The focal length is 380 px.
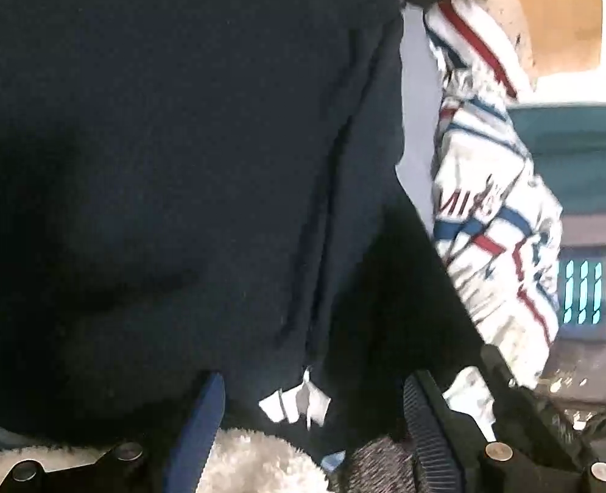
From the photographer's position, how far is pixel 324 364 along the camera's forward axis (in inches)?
13.59

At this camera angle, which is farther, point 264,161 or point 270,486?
point 264,161

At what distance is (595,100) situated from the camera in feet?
2.889

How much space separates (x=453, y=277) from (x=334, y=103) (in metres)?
0.413

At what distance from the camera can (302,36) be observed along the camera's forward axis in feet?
1.124

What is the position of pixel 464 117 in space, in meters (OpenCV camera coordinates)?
(0.336, -0.278, 0.705)

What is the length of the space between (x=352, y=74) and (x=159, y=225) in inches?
11.29

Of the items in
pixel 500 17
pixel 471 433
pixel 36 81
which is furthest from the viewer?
pixel 500 17

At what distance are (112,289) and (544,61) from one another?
123.4 cm

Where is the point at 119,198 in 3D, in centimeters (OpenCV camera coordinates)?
(-11.3, -3.1, 21.0)

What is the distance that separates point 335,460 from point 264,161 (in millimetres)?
343

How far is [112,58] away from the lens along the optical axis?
0.641ft

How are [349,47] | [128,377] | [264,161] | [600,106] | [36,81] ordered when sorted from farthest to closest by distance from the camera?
[600,106]
[349,47]
[264,161]
[128,377]
[36,81]

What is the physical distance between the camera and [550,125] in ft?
3.230

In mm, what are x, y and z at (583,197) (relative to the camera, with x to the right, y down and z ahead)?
(851, -169, 901)

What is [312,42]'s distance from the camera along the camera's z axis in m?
0.353

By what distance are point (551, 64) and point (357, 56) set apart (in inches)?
35.86

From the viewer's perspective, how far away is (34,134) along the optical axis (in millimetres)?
163

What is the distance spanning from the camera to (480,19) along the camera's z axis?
596 millimetres

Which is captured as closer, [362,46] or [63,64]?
[63,64]

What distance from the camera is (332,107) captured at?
37.5 cm

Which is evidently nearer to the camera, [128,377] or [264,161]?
[128,377]

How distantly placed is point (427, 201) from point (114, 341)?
591mm
